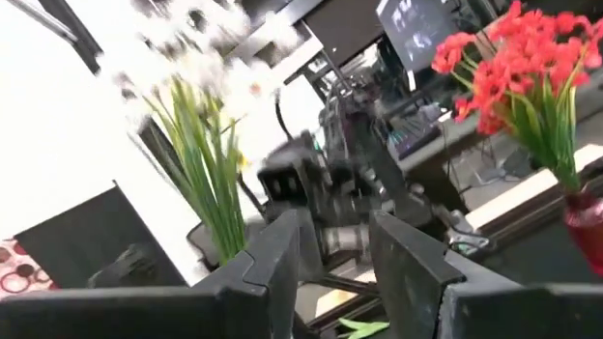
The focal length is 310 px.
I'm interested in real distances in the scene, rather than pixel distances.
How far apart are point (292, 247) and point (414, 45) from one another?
54.90 inches

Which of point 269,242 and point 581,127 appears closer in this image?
point 269,242

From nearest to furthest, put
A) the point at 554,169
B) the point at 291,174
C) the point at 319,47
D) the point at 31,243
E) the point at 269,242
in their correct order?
1. the point at 269,242
2. the point at 291,174
3. the point at 554,169
4. the point at 31,243
5. the point at 319,47

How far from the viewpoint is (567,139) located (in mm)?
381

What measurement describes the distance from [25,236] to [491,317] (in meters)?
2.475

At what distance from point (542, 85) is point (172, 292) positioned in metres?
0.429

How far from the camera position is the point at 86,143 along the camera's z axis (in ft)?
8.315

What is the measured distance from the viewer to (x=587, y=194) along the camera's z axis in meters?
0.402

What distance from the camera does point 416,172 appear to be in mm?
955

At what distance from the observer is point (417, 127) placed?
3.691 ft

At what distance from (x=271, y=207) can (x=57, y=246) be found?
2206 millimetres

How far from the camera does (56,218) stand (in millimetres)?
2016

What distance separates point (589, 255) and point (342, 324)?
1.465ft

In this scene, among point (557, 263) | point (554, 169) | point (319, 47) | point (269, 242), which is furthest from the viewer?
point (319, 47)

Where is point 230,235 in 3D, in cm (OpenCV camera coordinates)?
(-5.0, 4.6, 22.2)

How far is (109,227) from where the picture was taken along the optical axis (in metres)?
2.163

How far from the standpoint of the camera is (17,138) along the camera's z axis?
2152mm

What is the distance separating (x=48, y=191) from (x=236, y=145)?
2.551 meters

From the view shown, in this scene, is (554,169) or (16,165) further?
(16,165)

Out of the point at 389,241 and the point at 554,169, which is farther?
the point at 554,169

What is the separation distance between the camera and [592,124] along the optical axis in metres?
2.417

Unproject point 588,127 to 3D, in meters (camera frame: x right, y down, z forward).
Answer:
(2.278, -0.330, 2.402)

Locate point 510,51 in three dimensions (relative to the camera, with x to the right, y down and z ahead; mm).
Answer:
(223, -126, 325)
